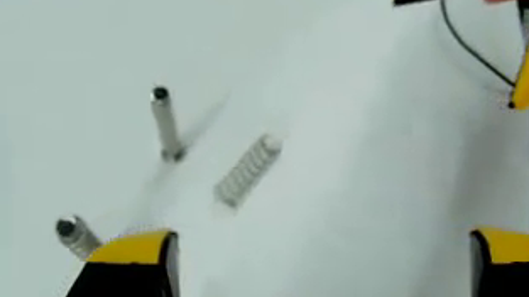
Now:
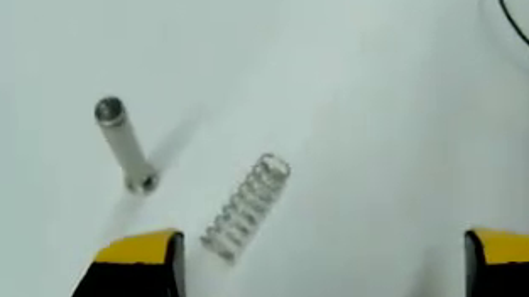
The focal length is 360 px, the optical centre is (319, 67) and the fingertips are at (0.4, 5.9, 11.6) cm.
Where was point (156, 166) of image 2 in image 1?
[185, 143]
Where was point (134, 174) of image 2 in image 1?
[169, 148]
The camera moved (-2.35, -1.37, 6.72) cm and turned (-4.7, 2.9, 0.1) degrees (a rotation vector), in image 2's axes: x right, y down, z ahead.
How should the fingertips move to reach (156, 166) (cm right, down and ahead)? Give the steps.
In image 1: (185, 143)
Lens distortion: large, but it mostly cancels out here
With the camera's turn undone = (185, 143) rotated by (4.7, -2.9, -0.1) degrees = (166, 114)
Disparity in y = 114 − 166 = -52 px
Pixels from centre = 114 − 67 = 47 px
Depth = (focal length × move down − pixels from centre × move ahead) / disparity = (360 × (-1.37) − 47 × 6.72) / (-52) = (-493.2 − 315.84) / (-52) = -809.04 / (-52) = 15.6 cm
Right of the camera ≈ -7.8 cm
Down from the camera ≈ 4.8 cm
Offset = (right, down, depth) − fingertips = (-7.8, 4.8, 15.6) − (0.4, 5.9, 11.6) = (-8.2, -1.1, 4.0) cm
Would closing now pinch that exact spot? no
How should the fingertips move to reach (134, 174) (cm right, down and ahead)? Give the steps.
In image 1: (169, 148)
Lens distortion: too large to triangulate
Estimated depth ≈ 13.0 cm
Right of the camera ≈ -7.7 cm
Down from the camera ≈ 4.4 cm
Offset = (right, down, depth) − fingertips = (-7.7, 4.4, 13.0) − (0.4, 5.9, 11.6) = (-8.1, -1.5, 1.4) cm
Would closing now pinch that exact spot? no
